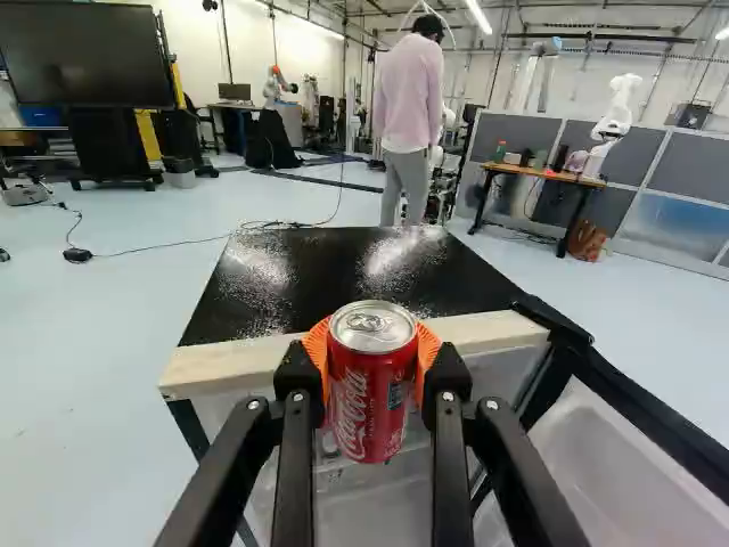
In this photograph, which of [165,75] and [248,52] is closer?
[165,75]

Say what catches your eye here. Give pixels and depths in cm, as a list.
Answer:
- desk (535, 171): 265.3 cm
- pale wooden strip (234, 362): 29.0 cm
- big screen (85, 55): 247.8 cm

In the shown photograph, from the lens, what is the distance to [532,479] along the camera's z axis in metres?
0.090

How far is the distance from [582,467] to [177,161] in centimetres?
445.4

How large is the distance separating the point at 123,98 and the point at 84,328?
280.0 centimetres

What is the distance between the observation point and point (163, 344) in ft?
4.217

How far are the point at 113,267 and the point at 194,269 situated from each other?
523mm

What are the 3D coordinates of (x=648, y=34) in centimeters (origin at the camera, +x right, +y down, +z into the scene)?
(564.8, -518.2, 515.3)

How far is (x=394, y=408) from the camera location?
181 mm

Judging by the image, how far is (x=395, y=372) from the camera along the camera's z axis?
16.5 cm

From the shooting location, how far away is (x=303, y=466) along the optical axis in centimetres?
9.6

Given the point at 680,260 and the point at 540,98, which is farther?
the point at 540,98

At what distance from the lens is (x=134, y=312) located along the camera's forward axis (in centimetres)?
145.2

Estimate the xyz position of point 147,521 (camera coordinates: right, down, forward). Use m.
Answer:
(-0.628, 0.651, 0.730)

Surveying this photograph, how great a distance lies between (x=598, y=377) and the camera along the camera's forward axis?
0.307 meters

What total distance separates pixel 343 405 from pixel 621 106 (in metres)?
2.813

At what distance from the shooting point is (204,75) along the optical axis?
17.333ft

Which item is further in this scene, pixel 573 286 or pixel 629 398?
pixel 573 286
